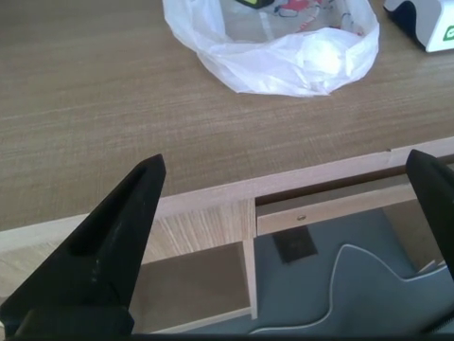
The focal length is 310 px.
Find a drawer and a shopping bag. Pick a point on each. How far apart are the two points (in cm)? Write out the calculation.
Drawer: pixel (331, 213), depth ≈ 37.4 cm
Shopping bag: pixel (274, 47), depth ≈ 26.0 cm
Difference across the image ≈ 17.1 cm
Depth difference = 37.4 - 26.0 = 11.4 cm
Distance = sqrt(difference across the image^2 + depth difference^2) = sqrt(17.1^2 + 11.4^2) = 20.6 cm
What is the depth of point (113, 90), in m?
0.325
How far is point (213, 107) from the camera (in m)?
0.311
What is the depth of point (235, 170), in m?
0.265
